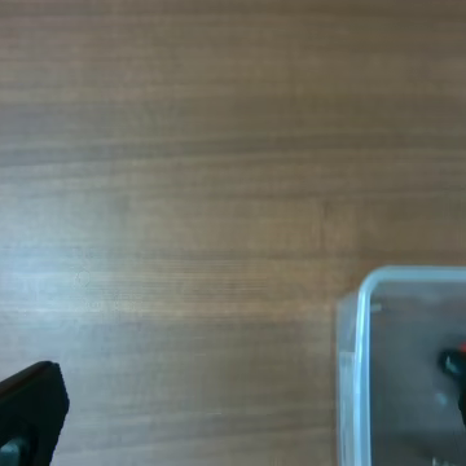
**How far from the tips of my gripper is the container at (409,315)?
[a] 0.15 m
[b] 0.28 m
[c] 0.51 m**
[b] 0.28 m

